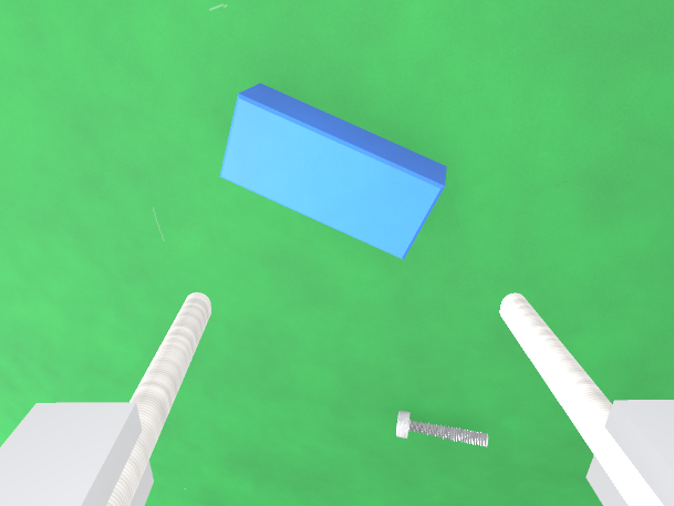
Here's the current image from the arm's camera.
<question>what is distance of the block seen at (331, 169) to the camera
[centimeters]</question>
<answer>17.5</answer>
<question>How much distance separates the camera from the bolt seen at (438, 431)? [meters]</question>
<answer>0.261</answer>
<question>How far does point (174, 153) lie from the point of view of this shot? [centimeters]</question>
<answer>21.8</answer>
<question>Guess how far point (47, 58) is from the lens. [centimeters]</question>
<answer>20.8</answer>
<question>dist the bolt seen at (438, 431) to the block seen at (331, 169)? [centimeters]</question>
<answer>17.6</answer>
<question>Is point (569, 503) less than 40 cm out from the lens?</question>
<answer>yes</answer>
